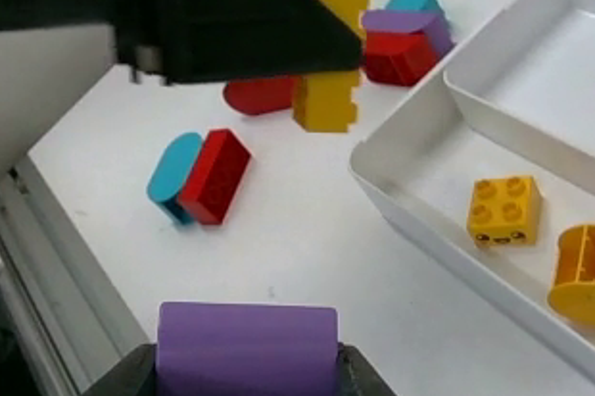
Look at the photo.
- If the purple brick at pixel column 244, row 358 and the small yellow-orange brick at pixel column 503, row 208 swapped places, would the purple brick at pixel column 244, row 358 look bigger to the camera afterward?
= no
- To bring the purple brick at pixel column 244, row 358 toward the small yellow-orange brick at pixel column 503, row 208, should the gripper drag it leftward in the image?
= no
- Suppose the small yellow-orange brick at pixel column 503, row 208 gets carried past the purple brick at pixel column 244, row 358 to its far side. Would it go right or left across the image?
= left
